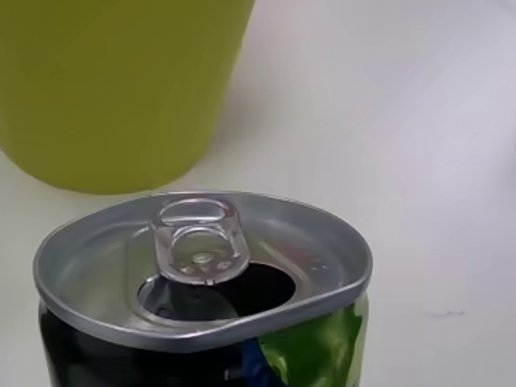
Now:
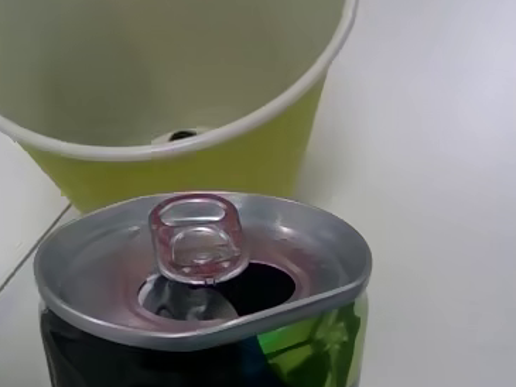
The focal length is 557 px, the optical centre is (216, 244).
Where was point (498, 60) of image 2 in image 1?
[434, 63]
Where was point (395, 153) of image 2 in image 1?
[329, 113]
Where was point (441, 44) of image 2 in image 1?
[382, 40]
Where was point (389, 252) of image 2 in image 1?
[315, 197]
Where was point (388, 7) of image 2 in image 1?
[333, 3]
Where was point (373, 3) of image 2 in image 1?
out of view
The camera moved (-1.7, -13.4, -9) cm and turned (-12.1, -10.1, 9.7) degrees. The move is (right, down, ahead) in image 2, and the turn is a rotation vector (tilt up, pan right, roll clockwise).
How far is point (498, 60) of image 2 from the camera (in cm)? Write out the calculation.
Same point in image 1: (434, 63)
Lens distortion: small
With the camera's turn undone = (434, 63) rotated by (12.1, 10.1, -9.7) degrees = (537, -157)
Shift in y = -157 - 60 = -217 px
Pixels from centre = -157 - 244 = -401 px
Depth = (focal length · move down - pixels from centre · move ahead) / shift = (557 · (-13.4) - (-401) · (-9)) / (-217) = (-7463.8 - 3609) / (-217) = -11072.8 / (-217) = 51.0 cm
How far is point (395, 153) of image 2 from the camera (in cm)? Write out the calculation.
Same point in image 1: (329, 113)
Lens distortion: small
With the camera's turn undone = (329, 113) rotated by (12.1, 10.1, -9.7) degrees = (412, -60)
Shift in y = -60 - 153 = -213 px
Pixels from centre = -60 - 244 = -304 px
Depth = (focal length · move down - pixels from centre · move ahead) / shift = (557 · (-13.4) - (-304) · (-9)) / (-213) = (-7463.8 - 2736) / (-213) = -10199.8 / (-213) = 47.9 cm
